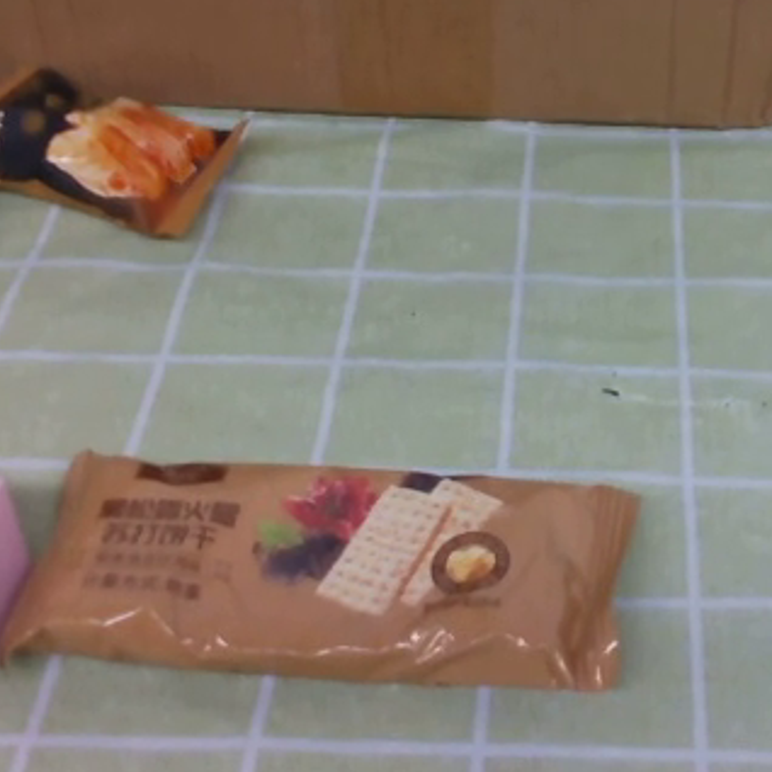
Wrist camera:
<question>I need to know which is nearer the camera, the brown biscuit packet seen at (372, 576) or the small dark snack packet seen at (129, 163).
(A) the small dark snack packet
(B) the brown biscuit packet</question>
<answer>B</answer>
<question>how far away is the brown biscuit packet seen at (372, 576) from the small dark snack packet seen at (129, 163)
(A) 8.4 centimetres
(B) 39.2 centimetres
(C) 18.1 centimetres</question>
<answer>C</answer>
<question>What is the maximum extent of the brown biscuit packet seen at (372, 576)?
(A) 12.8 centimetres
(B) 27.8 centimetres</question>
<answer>A</answer>
